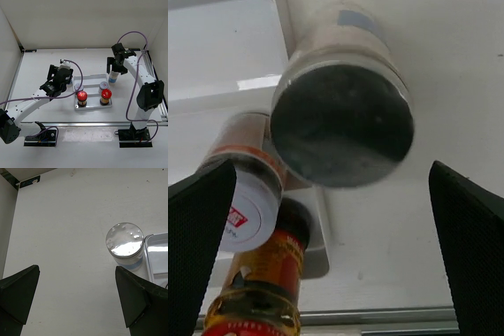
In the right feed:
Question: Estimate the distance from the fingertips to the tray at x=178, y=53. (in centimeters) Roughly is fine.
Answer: Approximately 18 cm

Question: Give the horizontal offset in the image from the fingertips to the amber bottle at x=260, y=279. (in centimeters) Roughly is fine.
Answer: 5 cm left

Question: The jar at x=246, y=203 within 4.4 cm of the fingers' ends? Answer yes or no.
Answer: No

